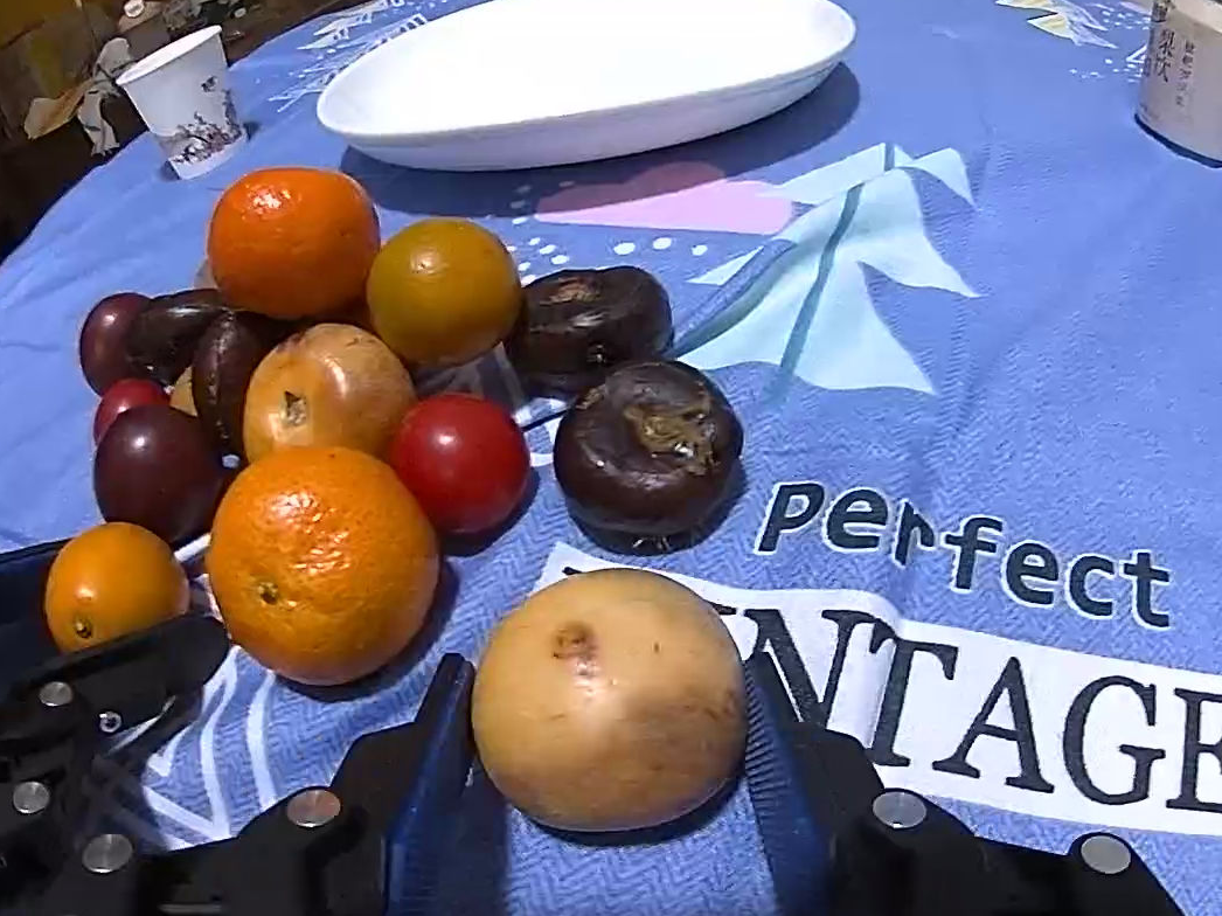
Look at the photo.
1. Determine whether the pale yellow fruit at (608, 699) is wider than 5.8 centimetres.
no
